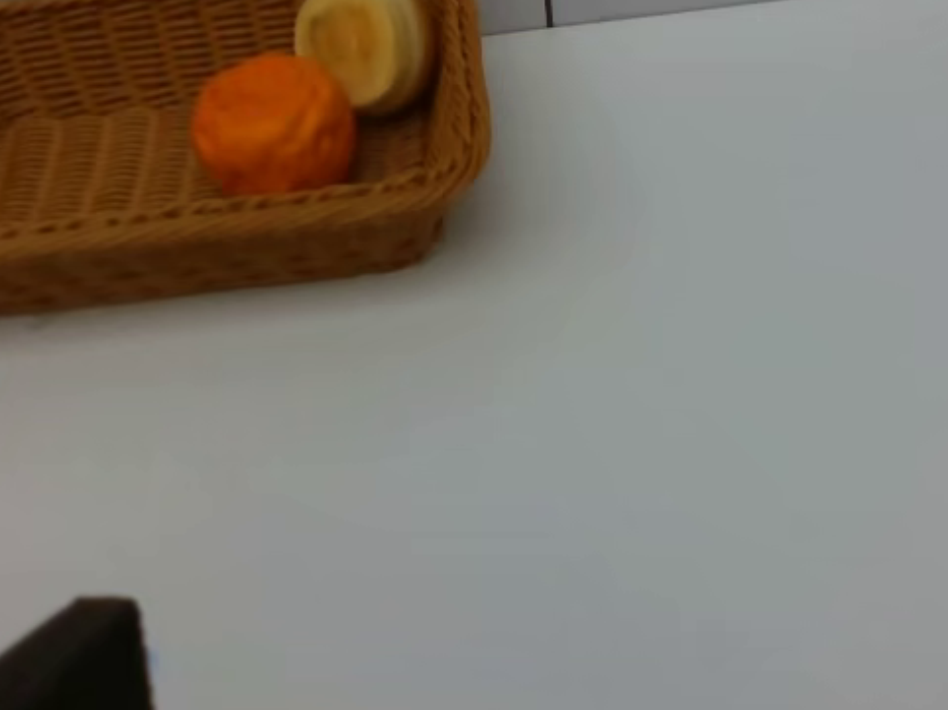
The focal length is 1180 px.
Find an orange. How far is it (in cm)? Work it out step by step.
Location: (272, 120)
Edges: (191, 129), (353, 116)
Span in the image = √((353 − 191)² + (129 − 116)²) = 163 px
Physical span ≈ 7.3 cm
Depth = focal length × physical span ÷ span in the image = 1180 × 7.3 ÷ 163 = 52.8 cm
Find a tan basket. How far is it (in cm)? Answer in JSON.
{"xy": [58, 187], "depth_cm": 59.3}
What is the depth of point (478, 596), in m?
0.424
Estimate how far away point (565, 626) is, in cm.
41.3
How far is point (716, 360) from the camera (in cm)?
49.5
